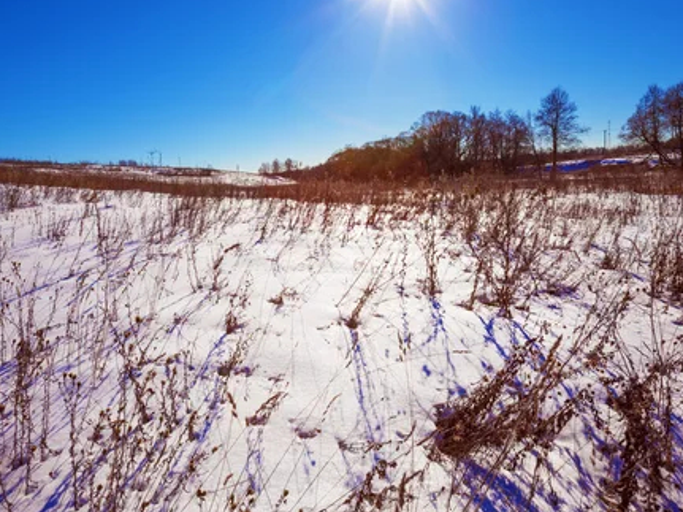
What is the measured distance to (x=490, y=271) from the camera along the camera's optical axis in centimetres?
347

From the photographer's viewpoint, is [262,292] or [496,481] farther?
[262,292]

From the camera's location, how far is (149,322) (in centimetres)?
282

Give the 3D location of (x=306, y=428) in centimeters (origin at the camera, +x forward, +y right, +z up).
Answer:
(186, -18, -87)

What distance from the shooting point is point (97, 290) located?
11.4 ft

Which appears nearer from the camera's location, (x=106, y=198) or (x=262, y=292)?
(x=262, y=292)

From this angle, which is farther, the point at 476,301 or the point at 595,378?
the point at 476,301

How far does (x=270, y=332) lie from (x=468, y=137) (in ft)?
160

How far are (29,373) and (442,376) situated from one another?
8.05ft

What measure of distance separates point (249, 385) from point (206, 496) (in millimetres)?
712

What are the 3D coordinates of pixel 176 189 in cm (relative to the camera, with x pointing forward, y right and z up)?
(1223, -577, 235)

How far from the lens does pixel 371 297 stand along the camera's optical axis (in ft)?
11.1

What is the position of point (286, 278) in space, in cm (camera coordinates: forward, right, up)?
(398, -62, -24)

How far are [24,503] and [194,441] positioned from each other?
616 mm

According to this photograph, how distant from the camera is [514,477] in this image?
5.23 feet

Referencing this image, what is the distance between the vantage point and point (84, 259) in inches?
174

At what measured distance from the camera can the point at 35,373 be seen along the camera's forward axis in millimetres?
2121

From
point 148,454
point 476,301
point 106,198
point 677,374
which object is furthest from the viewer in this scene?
point 106,198

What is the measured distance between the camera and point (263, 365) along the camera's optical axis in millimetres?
2361

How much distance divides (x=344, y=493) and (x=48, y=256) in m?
4.99

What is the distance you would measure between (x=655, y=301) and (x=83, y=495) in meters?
4.38

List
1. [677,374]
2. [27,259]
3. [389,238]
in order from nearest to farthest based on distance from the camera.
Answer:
1. [677,374]
2. [27,259]
3. [389,238]

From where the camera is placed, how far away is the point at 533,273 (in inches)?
158
